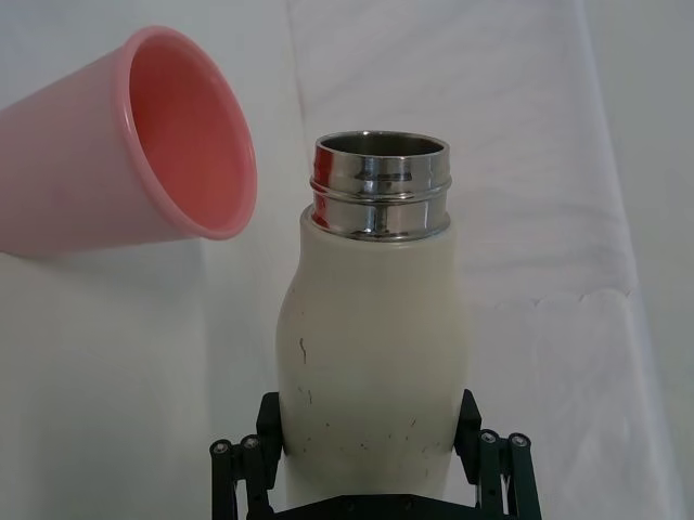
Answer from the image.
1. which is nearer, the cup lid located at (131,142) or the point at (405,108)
The cup lid located at (131,142)
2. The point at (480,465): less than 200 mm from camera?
Yep
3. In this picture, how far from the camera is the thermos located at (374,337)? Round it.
12 cm
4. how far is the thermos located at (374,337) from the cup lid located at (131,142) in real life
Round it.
8 cm
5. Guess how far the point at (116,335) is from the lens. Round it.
19 cm
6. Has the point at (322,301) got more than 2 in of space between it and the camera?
Yep
